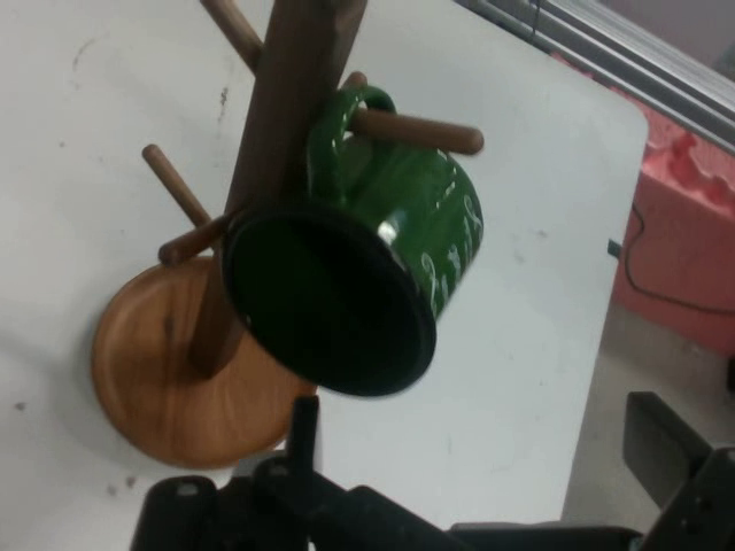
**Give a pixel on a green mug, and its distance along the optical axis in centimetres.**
441,218, 26.1 centimeters

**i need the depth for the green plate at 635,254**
There isn't a green plate in this view.

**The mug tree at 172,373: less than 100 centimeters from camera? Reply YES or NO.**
YES

